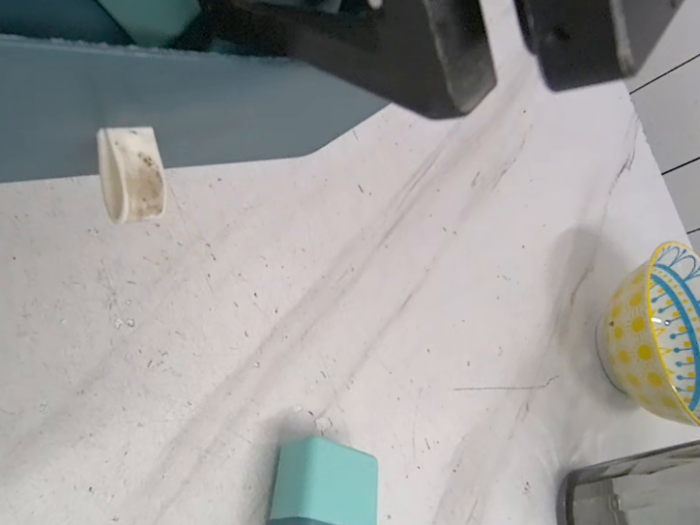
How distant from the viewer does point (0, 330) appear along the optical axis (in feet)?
0.716

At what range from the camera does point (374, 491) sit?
27.8 cm

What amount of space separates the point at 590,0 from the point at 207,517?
217 millimetres

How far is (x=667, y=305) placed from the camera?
490 mm

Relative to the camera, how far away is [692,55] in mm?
667

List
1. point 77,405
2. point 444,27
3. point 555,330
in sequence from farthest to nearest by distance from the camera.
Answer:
point 555,330 → point 77,405 → point 444,27

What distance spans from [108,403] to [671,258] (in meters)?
0.401

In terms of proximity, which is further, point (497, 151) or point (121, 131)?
point (497, 151)

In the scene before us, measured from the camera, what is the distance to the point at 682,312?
1.630 ft

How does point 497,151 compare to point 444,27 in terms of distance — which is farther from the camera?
point 497,151

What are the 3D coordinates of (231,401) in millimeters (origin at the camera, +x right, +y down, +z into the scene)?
(-52, 57, 276)

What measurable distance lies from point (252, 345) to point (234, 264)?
36 millimetres

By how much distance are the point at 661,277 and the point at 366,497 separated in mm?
304

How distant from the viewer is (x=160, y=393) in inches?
10.01

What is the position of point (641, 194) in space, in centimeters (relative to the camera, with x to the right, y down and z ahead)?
(24.5, -5.4, 61.1)

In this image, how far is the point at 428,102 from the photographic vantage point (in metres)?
0.141

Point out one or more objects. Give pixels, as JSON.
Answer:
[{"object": "patterned bowl", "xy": [678, 342]}]

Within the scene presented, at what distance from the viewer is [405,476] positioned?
0.333m
